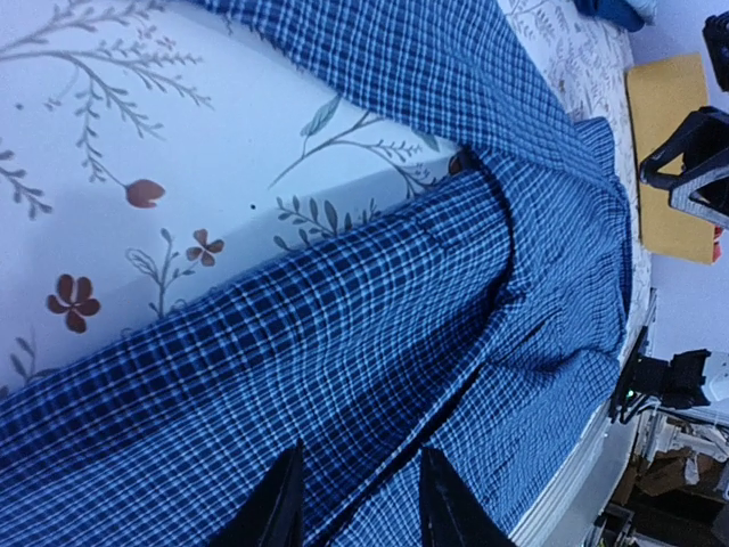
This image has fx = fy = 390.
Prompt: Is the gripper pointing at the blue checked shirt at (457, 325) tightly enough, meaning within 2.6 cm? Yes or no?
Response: no

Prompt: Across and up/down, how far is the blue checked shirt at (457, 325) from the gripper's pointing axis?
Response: Go 4.8 cm right and 2.2 cm down.

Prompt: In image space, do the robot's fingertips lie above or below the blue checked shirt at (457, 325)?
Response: In the photo, the robot's fingertips are below the blue checked shirt at (457, 325).

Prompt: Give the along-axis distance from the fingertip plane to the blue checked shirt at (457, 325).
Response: 9.9 cm or so.

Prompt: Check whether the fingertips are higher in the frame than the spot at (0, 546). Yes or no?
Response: Yes.

